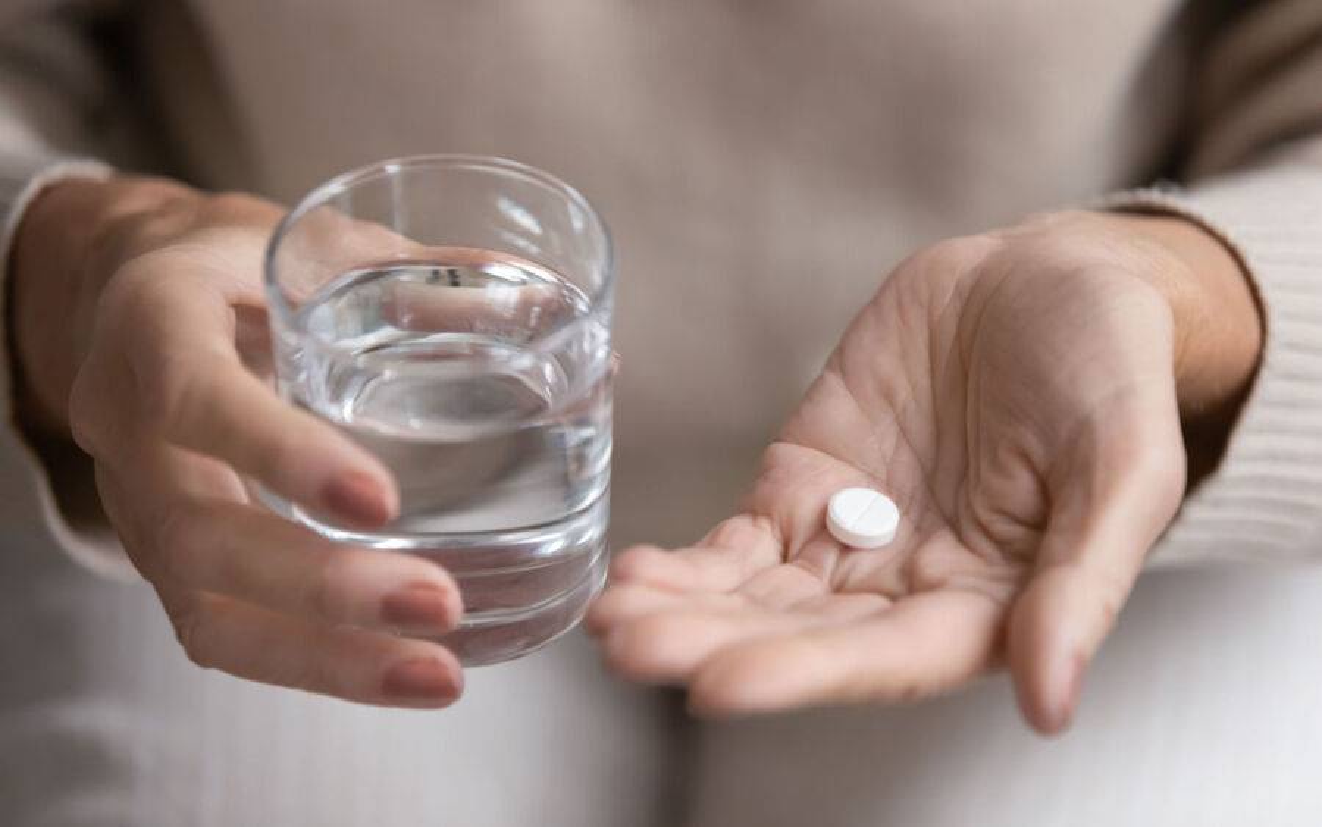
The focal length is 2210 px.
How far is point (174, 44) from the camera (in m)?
0.68
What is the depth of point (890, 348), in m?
0.53
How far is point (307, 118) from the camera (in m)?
0.64
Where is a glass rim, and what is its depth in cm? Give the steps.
Pixel: (436, 162)
Edges: (281, 218), (604, 224)
Apparent size = √((604 - 281)² + (224 - 218)²) = 323 px
Actual size ≈ 7.0 cm
Distance from the camera = focal length × actual size / apparent size = 2210 × 7.0 / 323 = 47.9 cm
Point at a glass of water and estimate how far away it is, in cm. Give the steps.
Pixel: (460, 376)
Edges: (394, 160), (548, 641)
Apparent size = √((548 - 394)² + (641 - 160)²) = 505 px
Actual size ≈ 10.8 cm
Distance from the camera = focal length × actual size / apparent size = 2210 × 10.8 / 505 = 47.3 cm
